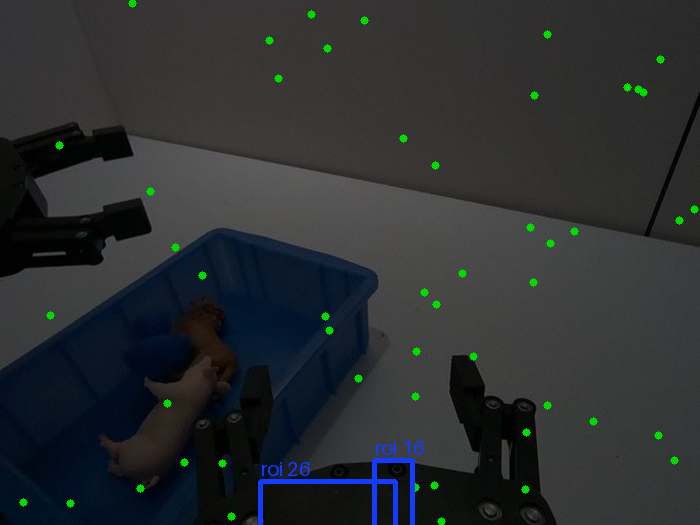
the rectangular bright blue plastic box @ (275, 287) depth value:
401 mm
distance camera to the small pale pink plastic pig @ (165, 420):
278 mm
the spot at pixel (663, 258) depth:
427 mm
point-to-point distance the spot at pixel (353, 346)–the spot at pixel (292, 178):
368 mm
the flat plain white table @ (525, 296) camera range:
405 mm
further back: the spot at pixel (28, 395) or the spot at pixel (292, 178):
the spot at pixel (292, 178)
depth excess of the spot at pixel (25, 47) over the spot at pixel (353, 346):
376 mm
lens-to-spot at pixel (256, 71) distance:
632 mm
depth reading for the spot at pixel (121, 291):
341 mm
